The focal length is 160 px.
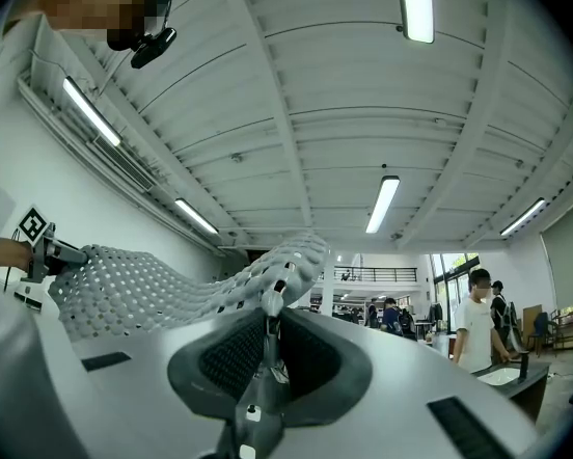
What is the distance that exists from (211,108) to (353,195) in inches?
82.52

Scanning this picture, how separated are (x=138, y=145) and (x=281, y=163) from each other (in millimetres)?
2152

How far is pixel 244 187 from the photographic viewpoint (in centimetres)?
232.2

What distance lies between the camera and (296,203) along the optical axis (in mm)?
2527

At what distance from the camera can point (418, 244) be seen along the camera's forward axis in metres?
2.985

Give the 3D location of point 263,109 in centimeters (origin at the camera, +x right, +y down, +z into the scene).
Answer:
(-20.4, -114.3, 126.5)

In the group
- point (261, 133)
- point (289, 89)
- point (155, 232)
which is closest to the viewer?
point (289, 89)

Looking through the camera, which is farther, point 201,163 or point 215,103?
point 201,163

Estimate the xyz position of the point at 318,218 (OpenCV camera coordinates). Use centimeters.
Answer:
(58.3, -20.0, 285.2)

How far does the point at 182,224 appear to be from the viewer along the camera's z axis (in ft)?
10.518

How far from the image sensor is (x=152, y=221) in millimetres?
2798

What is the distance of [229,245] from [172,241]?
1.509m

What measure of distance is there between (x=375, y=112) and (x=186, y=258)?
4740mm

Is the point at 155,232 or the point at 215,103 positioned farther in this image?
the point at 155,232

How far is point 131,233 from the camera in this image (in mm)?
2326

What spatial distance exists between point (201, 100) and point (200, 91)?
8.7 centimetres

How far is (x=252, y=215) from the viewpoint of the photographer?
9.952ft

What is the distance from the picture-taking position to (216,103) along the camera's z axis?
120.2 cm

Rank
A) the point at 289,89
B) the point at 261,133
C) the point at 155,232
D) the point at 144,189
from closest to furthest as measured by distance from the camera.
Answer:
the point at 289,89 → the point at 261,133 → the point at 144,189 → the point at 155,232

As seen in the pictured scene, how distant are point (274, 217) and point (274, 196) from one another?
62.5cm

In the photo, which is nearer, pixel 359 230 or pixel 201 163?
pixel 201 163

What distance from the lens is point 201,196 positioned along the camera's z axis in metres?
2.399

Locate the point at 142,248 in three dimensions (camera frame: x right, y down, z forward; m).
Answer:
(-3.059, 0.410, 2.557)
